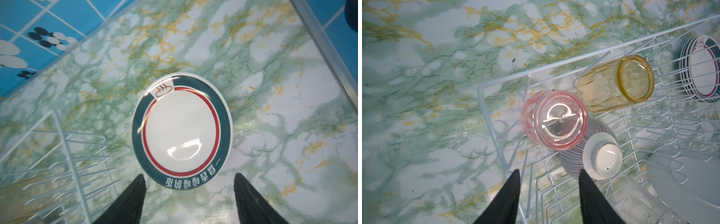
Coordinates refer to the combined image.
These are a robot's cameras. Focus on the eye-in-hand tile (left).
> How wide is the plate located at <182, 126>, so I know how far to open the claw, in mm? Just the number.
179
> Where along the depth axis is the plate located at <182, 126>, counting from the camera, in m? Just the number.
0.235
